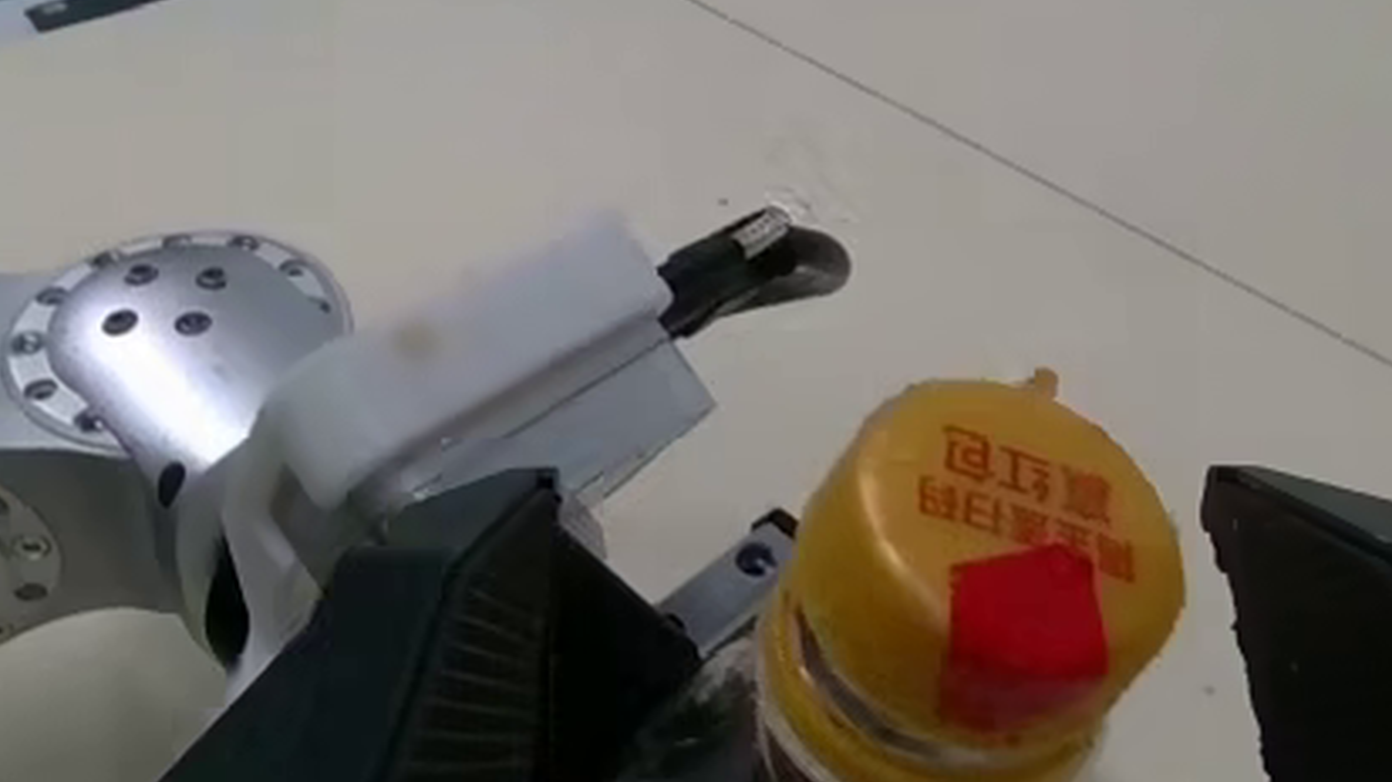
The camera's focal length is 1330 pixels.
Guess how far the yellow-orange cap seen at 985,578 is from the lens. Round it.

About 8 centimeters from the camera.

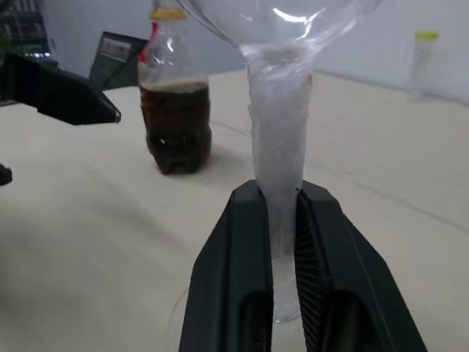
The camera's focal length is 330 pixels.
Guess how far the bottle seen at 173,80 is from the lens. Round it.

About 28 centimeters from the camera.

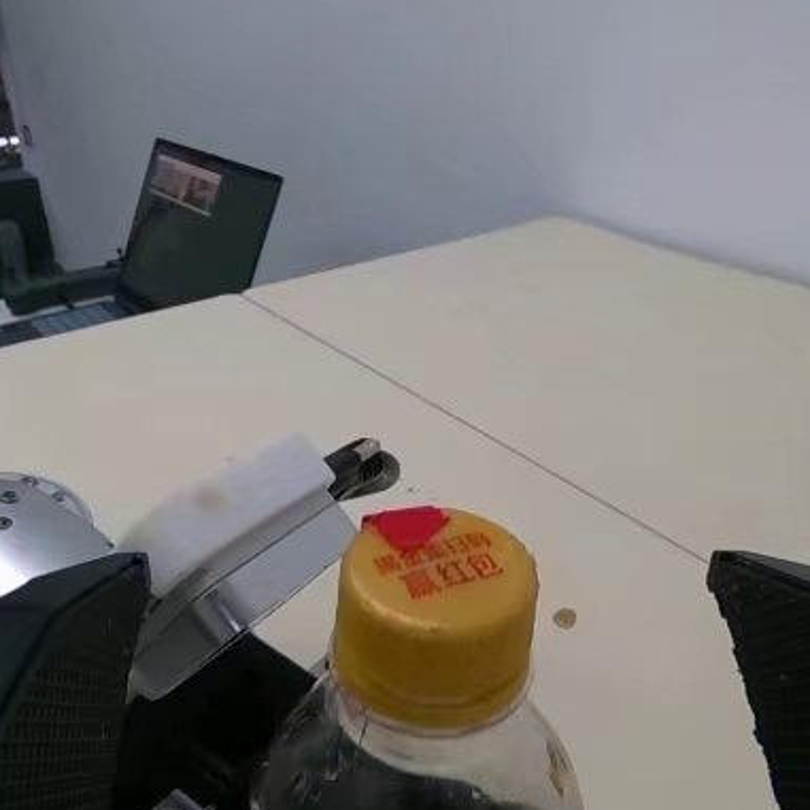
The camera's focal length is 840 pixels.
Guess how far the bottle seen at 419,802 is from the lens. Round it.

About 13 centimeters from the camera.

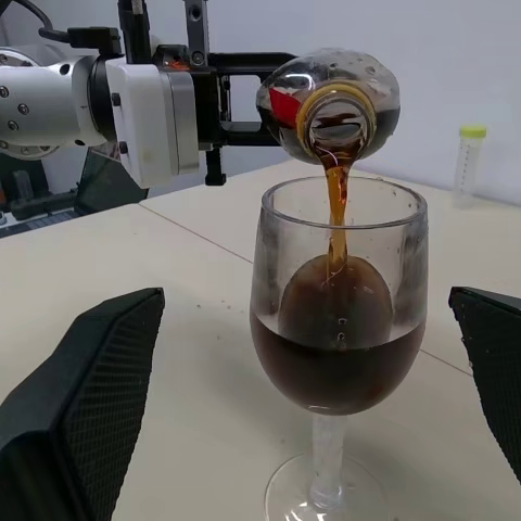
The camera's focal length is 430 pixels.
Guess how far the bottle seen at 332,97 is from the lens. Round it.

About 16 centimeters from the camera.

